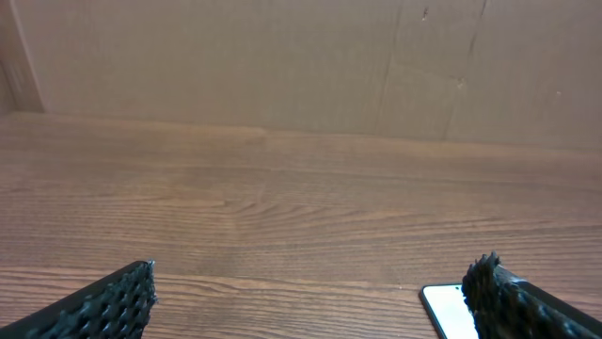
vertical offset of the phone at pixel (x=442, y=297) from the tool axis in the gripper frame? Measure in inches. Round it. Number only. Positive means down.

6

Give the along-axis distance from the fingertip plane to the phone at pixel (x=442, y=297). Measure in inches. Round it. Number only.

5

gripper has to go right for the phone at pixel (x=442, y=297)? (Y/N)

Y.

